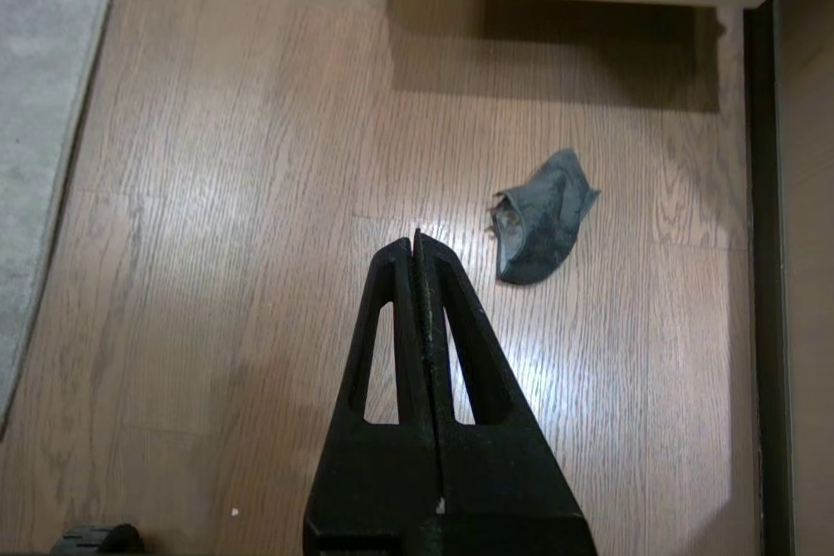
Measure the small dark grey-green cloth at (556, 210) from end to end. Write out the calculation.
Physical span: about 14.1 cm
Endpoints: (497, 252), (590, 187)
Span in the image = sqrt((590 - 497)^2 + (252 - 187)^2) = 113 px
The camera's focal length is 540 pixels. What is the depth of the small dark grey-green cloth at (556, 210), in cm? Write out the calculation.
Depth = focal length * physical span / span in the image = 540 * 14.1 / 113 = 67.4 cm
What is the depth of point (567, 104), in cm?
72.2
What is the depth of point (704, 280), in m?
0.659
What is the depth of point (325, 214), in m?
0.703
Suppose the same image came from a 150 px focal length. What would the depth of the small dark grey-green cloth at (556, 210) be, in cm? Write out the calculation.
Depth = focal length * physical span / span in the image = 150 * 14.1 / 113 = 18.7 cm
